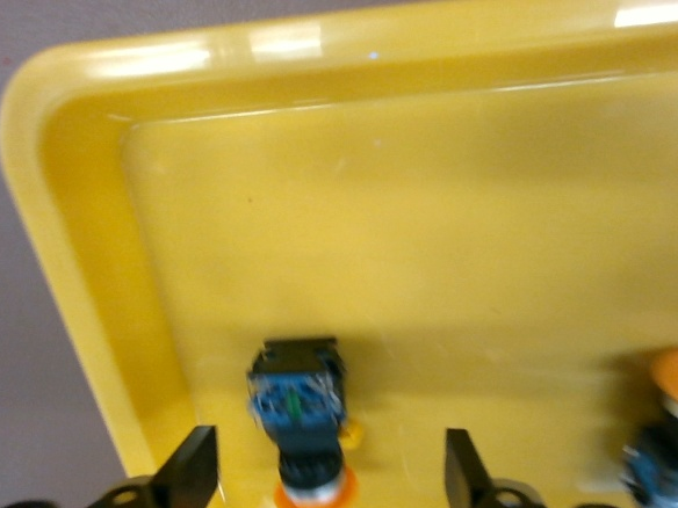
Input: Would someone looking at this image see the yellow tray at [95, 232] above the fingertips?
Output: yes
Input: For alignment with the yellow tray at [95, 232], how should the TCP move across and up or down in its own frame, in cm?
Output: 8.7 left, 7.7 up
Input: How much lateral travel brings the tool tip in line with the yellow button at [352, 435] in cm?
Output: 0.5 right
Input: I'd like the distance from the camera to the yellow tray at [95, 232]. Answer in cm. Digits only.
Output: 16.2
